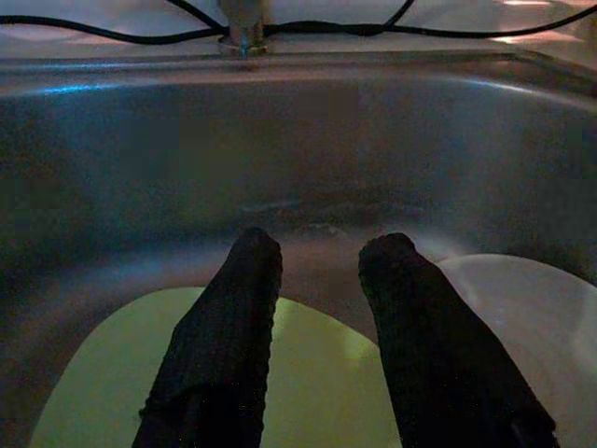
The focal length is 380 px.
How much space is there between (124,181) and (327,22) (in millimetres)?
234

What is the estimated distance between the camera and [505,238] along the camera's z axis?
0.326 m

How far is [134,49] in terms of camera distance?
30.0 cm

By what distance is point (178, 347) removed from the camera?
6.2 cm

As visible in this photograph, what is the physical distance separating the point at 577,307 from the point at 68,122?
375 millimetres

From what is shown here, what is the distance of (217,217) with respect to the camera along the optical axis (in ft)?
1.077

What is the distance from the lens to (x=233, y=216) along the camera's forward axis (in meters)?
0.333

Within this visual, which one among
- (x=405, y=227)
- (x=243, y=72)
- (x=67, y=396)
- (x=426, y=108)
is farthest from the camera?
(x=405, y=227)

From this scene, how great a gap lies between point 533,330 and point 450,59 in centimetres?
23.2

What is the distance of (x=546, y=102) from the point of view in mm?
287

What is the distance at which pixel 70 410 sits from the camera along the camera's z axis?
0.232 metres

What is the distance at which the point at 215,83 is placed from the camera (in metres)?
0.270

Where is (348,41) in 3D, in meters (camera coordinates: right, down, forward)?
(0.049, -0.167, 0.352)

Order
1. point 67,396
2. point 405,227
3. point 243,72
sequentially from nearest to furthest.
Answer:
1. point 67,396
2. point 243,72
3. point 405,227

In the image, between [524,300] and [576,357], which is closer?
[576,357]

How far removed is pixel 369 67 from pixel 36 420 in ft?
1.106

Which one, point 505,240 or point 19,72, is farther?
point 505,240

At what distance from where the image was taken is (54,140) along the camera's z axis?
0.817 ft

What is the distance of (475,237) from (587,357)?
126mm

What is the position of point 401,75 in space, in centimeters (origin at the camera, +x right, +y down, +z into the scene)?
(8.6, -11.7, 30.3)

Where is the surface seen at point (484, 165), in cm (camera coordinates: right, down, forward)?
(16.3, -4.6, 32.2)

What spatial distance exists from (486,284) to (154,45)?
0.334 metres
